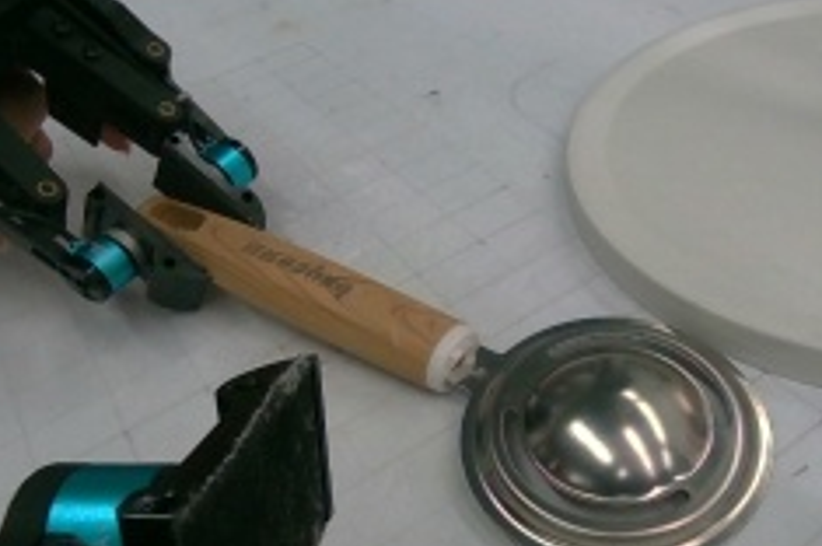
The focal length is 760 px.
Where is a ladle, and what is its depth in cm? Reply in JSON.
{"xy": [617, 439], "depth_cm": 17.8}
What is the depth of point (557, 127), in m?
0.288
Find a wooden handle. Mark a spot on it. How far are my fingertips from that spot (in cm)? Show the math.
Where the fingertips would meet: at (571, 417), depth ≈ 11.2 cm
Wooden handle: at (292, 281), depth ≈ 21.2 cm
Ahead = object depth − fingertip depth = 21.2 − 11.2 = 10.0 cm
Right of the fingertips ≈ -7.0 cm
Down from the fingertips ≈ -3.2 cm
Total distance = √(ahead² + right² + down²) = √(10.0² + (-7.0)² + (-3.2)²) = 12.6 cm
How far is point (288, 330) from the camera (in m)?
0.228
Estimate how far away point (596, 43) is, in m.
0.330
